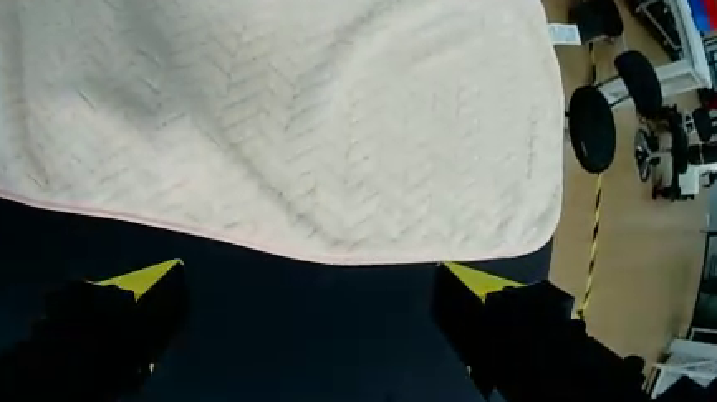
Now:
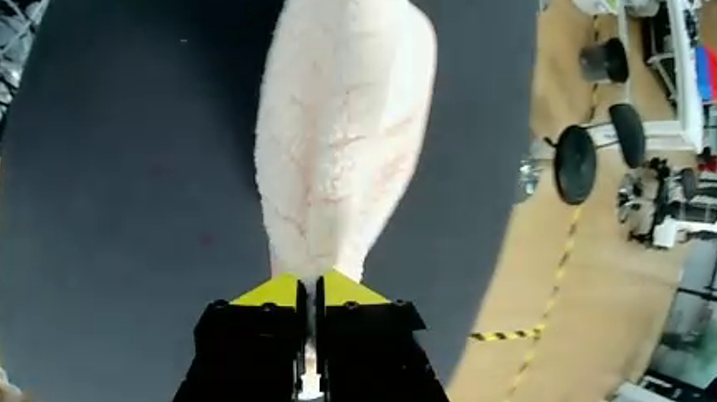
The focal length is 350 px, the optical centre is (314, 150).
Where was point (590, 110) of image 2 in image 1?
[591, 69]
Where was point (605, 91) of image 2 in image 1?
[601, 48]
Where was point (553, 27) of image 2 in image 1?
out of view
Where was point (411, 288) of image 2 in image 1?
hidden
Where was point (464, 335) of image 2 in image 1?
hidden
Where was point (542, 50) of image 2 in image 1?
hidden
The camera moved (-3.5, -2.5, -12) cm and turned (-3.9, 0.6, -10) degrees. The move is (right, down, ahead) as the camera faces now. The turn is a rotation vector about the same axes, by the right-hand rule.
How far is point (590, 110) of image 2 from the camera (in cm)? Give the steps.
Same point in image 1: (591, 69)
Lens distortion: too large to triangulate
Depth: about 141.9 cm
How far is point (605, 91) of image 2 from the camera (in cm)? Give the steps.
Same point in image 1: (601, 48)
Lens distortion: too large to triangulate
Depth: about 146.2 cm
